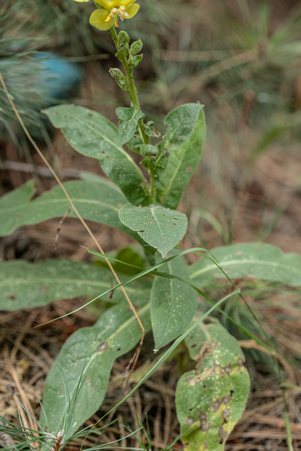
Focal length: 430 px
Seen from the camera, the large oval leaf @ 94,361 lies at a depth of fifteen inches.
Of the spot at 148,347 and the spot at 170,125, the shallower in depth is the spot at 170,125.
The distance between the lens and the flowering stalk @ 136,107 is fourteen inches.
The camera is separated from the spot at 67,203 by seventeen inches.
